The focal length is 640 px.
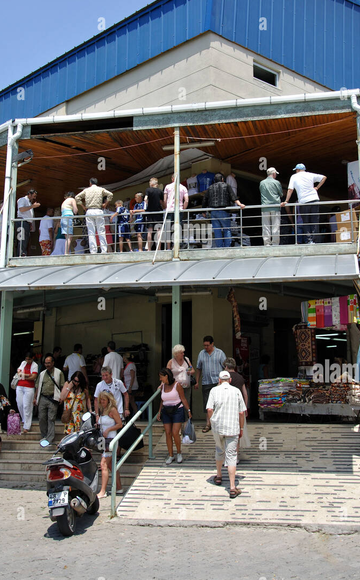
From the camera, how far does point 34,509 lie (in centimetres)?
891

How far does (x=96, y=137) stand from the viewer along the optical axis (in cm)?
1351

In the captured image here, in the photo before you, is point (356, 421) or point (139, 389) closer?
point (356, 421)

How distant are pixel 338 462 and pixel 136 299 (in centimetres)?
792

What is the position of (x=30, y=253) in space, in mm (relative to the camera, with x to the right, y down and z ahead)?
(-4739, -1159, 20461)

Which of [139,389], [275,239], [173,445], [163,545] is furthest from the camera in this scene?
[139,389]

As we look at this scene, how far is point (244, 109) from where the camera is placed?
12.4 metres

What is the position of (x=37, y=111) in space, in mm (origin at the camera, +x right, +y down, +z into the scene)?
(-4528, -5683, 20290)

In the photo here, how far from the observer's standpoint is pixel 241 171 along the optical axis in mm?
15583

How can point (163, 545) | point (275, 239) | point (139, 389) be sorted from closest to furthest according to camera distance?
point (163, 545), point (275, 239), point (139, 389)

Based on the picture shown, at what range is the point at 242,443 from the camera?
9.92m

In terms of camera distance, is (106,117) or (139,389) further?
(139,389)

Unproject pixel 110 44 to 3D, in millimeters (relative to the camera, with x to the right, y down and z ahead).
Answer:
(-1974, -6909, 17856)

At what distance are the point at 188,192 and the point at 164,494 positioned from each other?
7.42 meters

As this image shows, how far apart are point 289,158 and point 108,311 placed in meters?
6.05

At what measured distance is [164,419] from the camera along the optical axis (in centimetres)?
986

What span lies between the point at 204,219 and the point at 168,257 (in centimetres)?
113

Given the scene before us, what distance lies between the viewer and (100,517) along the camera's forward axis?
837cm

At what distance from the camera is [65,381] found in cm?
1258

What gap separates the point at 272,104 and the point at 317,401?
561cm

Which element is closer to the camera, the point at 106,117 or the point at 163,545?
the point at 163,545

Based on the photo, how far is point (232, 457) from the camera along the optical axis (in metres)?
8.75

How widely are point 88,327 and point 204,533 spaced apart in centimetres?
1040
